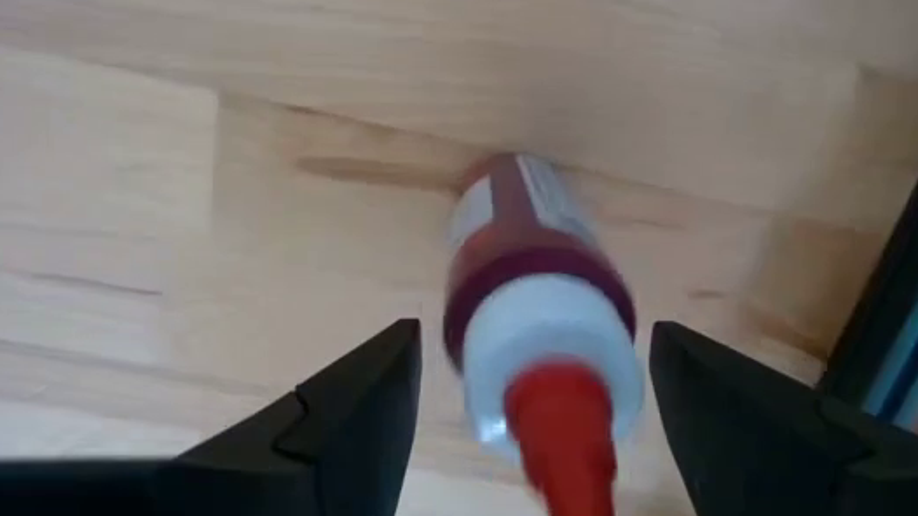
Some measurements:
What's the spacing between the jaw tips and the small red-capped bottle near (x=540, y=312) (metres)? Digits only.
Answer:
0.027
